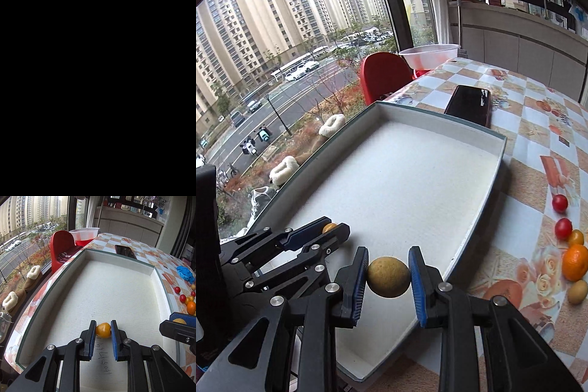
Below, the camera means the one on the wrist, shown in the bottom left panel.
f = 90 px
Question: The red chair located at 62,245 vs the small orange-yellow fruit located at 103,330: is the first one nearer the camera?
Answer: No.

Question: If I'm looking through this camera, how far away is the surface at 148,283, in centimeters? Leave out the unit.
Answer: 22.1

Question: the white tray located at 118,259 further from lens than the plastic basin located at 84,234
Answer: No.

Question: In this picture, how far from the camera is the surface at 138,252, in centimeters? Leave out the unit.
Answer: 37.5

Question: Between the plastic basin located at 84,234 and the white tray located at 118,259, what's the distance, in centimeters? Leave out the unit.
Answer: 88.4

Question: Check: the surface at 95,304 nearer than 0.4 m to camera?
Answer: Yes.

